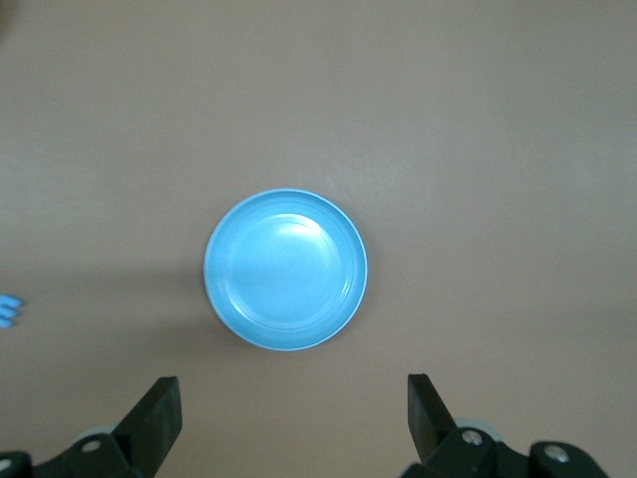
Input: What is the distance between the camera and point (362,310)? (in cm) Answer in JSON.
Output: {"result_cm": 50.8}
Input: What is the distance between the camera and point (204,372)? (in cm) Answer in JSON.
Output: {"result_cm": 49.7}
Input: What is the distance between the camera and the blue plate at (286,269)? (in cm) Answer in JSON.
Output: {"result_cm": 49.3}
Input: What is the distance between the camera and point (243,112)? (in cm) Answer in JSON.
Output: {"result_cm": 48.3}
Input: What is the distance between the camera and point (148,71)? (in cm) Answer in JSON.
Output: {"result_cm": 47.0}
